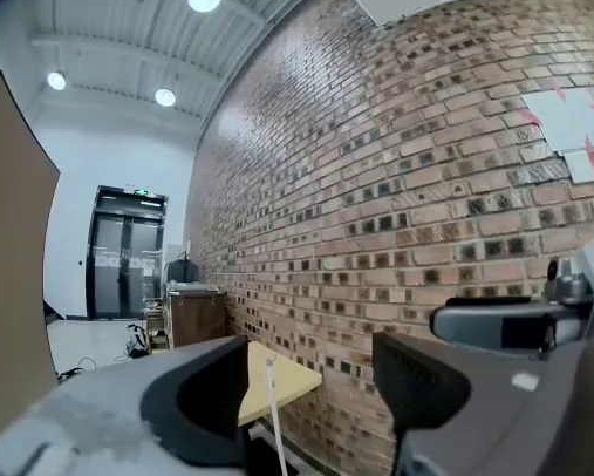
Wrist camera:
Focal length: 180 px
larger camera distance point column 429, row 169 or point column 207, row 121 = point column 207, row 121
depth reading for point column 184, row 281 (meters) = 2.32
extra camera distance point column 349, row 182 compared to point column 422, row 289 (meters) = 0.24
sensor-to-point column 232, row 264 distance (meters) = 1.47
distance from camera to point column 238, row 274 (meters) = 1.36
